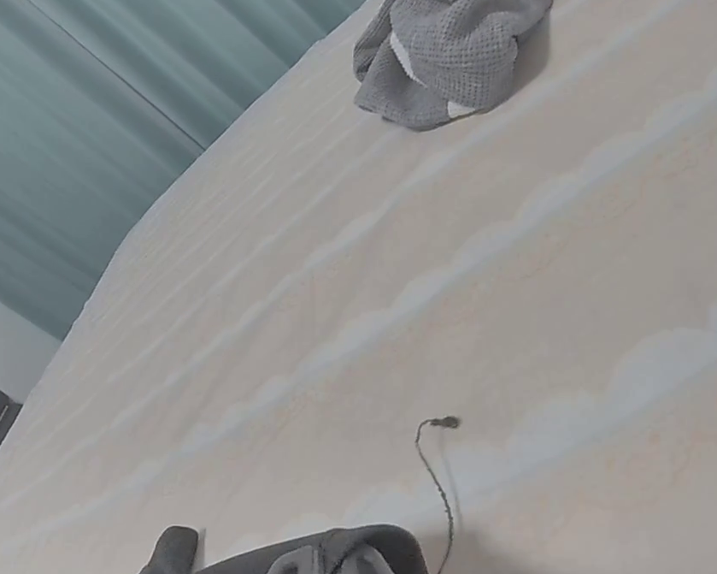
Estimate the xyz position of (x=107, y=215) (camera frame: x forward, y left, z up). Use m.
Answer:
(1.705, 1.057, 0.316)

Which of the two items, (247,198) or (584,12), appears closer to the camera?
(584,12)

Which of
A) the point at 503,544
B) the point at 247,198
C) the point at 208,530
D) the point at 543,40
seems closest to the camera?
the point at 503,544

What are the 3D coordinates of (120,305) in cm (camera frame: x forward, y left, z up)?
(62.5, 36.6, -2.5)

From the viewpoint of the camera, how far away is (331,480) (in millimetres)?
138

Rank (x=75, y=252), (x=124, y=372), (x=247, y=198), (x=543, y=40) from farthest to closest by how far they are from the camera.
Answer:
1. (x=75, y=252)
2. (x=247, y=198)
3. (x=124, y=372)
4. (x=543, y=40)

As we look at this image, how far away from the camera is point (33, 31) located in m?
1.20

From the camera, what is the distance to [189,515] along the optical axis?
0.576 feet

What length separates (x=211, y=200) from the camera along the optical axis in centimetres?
60.0

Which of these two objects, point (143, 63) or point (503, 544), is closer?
point (503, 544)

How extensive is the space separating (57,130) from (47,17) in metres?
0.43

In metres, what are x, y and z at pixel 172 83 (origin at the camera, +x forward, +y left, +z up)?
(1.378, 0.623, 0.707)

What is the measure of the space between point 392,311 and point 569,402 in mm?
82

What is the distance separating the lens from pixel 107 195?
164.3cm

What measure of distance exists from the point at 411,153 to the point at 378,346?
131mm

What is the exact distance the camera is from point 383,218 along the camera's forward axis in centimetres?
22.5

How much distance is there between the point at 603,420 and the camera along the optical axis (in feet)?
0.31

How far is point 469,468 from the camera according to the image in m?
0.11

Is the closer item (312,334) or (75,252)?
(312,334)

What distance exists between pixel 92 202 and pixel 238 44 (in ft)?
2.98

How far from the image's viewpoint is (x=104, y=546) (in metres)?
0.21

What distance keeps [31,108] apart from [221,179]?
1.35 meters

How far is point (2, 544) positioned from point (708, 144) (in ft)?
2.20
